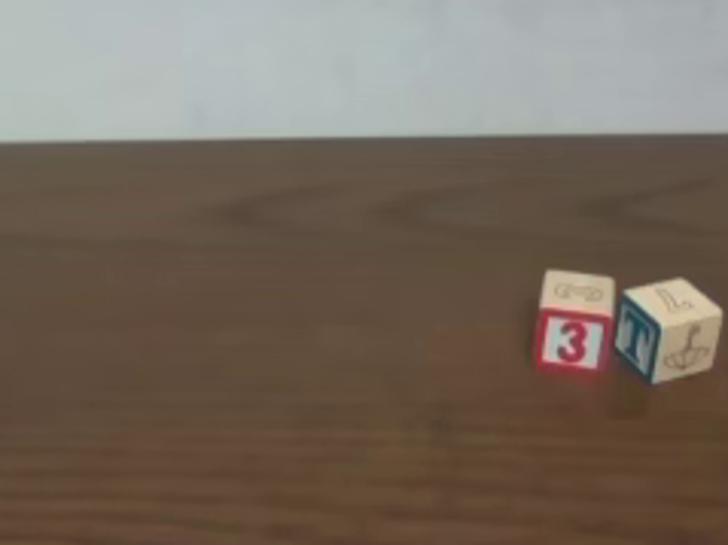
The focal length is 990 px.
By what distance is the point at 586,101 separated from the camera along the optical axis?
1.973 ft

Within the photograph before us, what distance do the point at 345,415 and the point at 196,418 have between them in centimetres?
5.8

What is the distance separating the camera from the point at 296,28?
57.2cm

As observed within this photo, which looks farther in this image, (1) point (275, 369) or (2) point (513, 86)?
(2) point (513, 86)

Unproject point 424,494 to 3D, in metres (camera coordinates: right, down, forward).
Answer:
(0.022, 0.078, 0.346)

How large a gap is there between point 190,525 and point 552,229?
0.259 meters

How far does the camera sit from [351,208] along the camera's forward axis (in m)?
0.531

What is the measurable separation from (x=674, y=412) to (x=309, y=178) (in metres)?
0.260

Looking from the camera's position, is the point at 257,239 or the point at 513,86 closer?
the point at 257,239

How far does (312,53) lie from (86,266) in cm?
19.0

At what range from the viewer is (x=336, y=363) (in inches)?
16.24

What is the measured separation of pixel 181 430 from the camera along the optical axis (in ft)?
1.234

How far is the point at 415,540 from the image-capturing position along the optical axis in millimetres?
328

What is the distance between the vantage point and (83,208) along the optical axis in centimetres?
53.1

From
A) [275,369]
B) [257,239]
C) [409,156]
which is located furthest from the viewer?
[409,156]

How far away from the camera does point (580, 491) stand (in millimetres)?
347

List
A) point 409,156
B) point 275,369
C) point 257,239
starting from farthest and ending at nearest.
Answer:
point 409,156
point 257,239
point 275,369

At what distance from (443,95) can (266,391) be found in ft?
0.872

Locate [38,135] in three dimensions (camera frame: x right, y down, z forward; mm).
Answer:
(-195, -82, 599)

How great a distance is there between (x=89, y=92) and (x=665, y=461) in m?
0.395

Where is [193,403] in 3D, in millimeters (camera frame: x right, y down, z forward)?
(-67, 52, 391)

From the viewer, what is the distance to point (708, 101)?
1.984 feet
